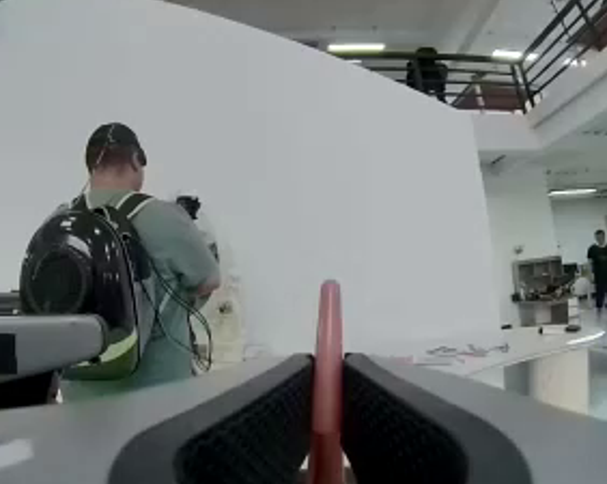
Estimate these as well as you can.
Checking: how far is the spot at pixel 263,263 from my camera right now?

172 centimetres

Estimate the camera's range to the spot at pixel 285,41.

184 centimetres

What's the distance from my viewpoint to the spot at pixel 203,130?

180 centimetres

